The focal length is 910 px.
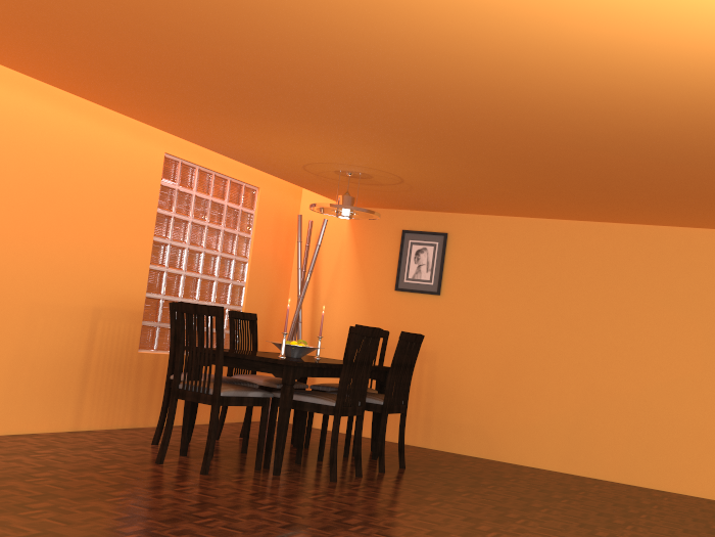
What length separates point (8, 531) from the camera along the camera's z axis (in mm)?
2848

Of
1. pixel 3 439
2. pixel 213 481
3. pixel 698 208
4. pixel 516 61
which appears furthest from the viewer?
pixel 698 208

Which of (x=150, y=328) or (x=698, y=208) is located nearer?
(x=698, y=208)

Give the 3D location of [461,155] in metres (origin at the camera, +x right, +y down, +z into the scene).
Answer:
(0.53, -0.57, 4.62)

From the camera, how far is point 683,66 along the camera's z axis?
9.35 ft

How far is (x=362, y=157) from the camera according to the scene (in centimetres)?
499

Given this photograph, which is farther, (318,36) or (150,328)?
(150,328)

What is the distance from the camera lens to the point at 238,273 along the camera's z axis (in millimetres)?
6531

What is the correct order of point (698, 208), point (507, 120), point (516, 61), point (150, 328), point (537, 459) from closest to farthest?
point (516, 61), point (507, 120), point (698, 208), point (150, 328), point (537, 459)

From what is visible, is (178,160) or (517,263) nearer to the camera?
(178,160)

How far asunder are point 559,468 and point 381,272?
1.94 m

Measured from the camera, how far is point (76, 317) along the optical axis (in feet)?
16.9

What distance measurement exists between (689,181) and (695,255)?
4.84ft

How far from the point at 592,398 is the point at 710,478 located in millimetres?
888

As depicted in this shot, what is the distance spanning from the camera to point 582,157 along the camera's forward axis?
427cm

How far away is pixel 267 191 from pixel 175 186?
3.37ft

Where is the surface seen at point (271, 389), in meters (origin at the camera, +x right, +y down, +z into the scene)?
(-0.51, 0.72, 5.39)

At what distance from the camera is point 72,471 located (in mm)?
3977

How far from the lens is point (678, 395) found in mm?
5738

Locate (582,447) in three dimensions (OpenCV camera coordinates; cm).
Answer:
(151, 120, 597)

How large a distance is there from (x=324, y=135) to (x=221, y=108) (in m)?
0.55

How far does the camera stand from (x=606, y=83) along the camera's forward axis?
3.12m

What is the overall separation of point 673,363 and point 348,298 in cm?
242
